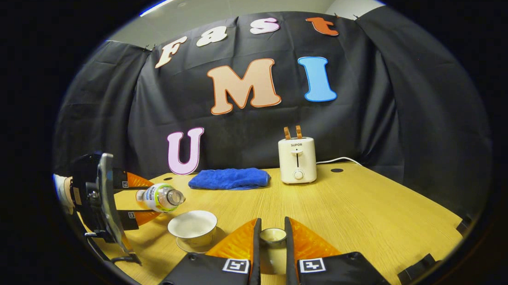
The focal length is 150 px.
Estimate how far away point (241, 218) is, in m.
0.310
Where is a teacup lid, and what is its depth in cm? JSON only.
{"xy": [272, 236], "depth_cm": 11.1}
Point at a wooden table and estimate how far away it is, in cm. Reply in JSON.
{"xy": [369, 208], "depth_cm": 27.0}
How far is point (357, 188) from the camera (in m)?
0.397
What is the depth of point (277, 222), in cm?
28.4
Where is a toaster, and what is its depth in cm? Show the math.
Pixel: (297, 160)
Endpoints: (278, 156), (315, 153)
Apparent size = √((315 − 278)² + (156 − 153)²) = 37 px
True size ≈ 12.9 cm
Depth = focal length × true size / apparent size = 150 × 12.9 / 37 = 52.3 cm
